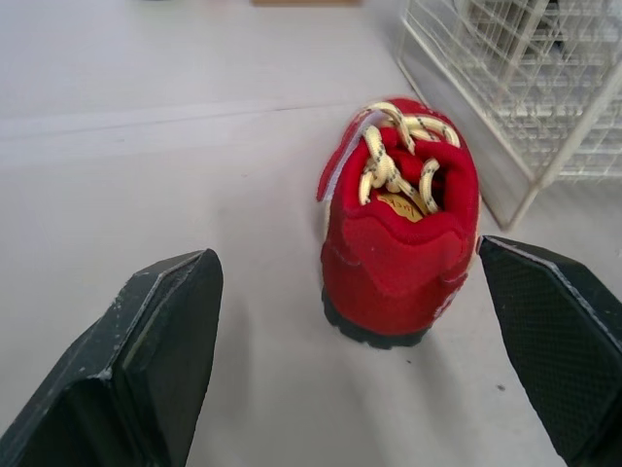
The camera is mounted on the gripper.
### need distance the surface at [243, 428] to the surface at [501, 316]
8.7 cm.

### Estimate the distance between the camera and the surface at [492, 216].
20.3 cm.

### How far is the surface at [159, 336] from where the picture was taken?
6.3 cm.

